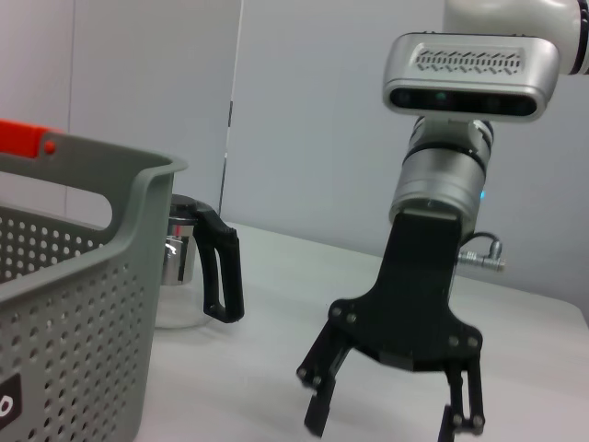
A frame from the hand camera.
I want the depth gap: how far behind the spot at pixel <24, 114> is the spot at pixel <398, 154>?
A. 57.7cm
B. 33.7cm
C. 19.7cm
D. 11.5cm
B.
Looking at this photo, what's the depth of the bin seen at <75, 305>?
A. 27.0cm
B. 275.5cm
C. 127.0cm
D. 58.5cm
A.
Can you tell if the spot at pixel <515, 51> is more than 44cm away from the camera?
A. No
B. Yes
A.
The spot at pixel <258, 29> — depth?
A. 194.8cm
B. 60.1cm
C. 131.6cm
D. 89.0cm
D.
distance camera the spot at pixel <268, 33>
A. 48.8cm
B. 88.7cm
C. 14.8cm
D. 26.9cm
B.
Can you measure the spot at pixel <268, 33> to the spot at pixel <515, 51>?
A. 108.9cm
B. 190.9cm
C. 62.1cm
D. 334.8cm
C.
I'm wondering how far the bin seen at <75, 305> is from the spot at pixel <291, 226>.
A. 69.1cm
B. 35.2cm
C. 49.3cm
A.
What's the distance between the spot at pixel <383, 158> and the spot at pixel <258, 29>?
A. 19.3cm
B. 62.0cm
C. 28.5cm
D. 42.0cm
C.
